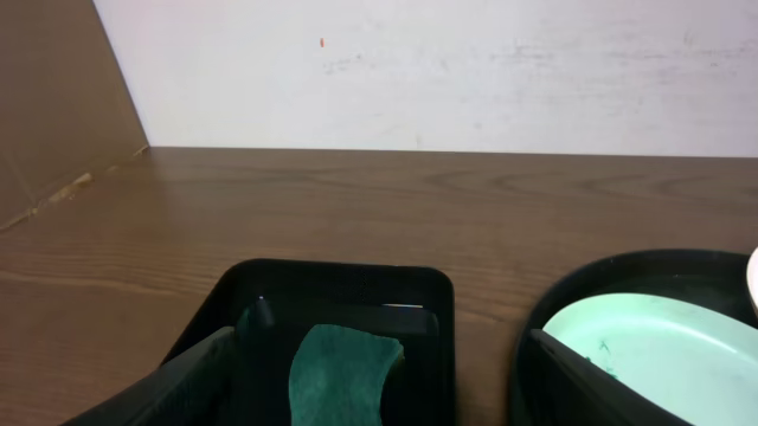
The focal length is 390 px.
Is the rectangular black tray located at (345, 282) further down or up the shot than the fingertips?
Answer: Up.
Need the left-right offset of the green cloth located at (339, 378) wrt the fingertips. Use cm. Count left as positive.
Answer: 2.6
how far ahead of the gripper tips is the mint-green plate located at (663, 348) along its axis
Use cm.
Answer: 13.3
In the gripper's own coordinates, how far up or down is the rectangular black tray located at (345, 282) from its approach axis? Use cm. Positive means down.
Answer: 12.5
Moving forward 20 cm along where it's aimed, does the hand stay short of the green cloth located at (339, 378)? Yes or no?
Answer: No.
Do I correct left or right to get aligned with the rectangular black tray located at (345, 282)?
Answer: left
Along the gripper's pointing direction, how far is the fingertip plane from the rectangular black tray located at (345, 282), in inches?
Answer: 7.8
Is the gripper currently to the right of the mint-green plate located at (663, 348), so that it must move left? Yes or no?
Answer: No.
